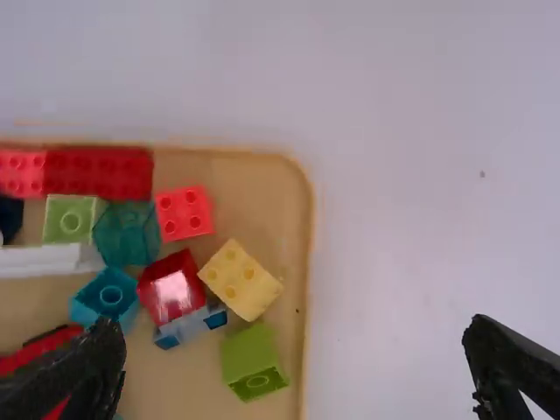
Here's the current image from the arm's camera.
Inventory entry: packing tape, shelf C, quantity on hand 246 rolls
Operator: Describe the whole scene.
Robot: A shallow tan tray holds a loose assortment of colorful toy building pieces, including red, green, teal and yellow ones. The tray sits on a plain pale surface that is otherwise mostly empty. Dark gripper fingers reach in from the lower corners of the view.
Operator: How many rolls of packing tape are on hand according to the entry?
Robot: There are 246 rolls of packing tape on hand.
Operator: Estimate how far from the lens the teal block located at <109, 295> is. (Unit: centimeters) Tell me briefly.
Robot: It's roughly 21.3 cm from the lens.
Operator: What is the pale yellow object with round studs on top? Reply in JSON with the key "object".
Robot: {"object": "toy building brick"}
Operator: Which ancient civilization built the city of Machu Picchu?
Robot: Machu Picchu was built by the Inca civilization.
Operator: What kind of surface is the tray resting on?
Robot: The tray is resting on a plain, pale surface.
